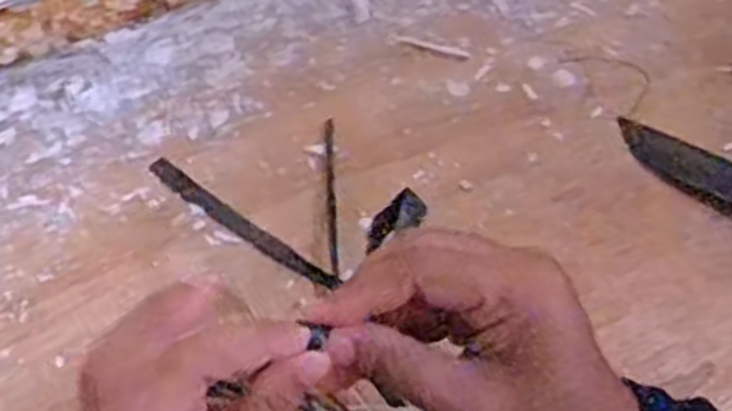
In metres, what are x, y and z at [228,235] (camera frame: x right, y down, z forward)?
(-0.071, 0.015, 0.491)

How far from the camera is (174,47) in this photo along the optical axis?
562 mm

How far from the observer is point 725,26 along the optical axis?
578mm

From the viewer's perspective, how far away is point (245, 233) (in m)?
0.49

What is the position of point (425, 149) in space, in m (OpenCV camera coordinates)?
(0.033, -0.031, 0.515)

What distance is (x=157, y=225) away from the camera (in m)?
0.49

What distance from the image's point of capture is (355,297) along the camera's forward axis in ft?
1.02

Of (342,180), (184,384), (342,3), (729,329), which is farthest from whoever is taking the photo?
(342,3)

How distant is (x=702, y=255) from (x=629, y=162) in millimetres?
65

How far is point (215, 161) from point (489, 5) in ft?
0.66

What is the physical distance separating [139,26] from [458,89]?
0.645ft

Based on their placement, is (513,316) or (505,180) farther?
(505,180)

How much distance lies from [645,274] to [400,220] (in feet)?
0.54

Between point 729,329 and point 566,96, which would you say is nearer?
point 729,329

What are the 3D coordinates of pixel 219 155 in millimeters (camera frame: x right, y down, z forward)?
(-80, -28, 519)

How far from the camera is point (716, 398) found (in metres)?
0.44

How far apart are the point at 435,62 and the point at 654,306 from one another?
7.56 inches

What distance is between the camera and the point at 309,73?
1.805ft

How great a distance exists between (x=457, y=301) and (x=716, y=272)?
0.756 feet

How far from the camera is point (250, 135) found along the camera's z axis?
0.53 m

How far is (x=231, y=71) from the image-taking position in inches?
21.76

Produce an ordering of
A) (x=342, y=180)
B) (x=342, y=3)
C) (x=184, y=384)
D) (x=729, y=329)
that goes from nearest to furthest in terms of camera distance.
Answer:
1. (x=184, y=384)
2. (x=729, y=329)
3. (x=342, y=180)
4. (x=342, y=3)

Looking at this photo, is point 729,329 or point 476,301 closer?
point 476,301
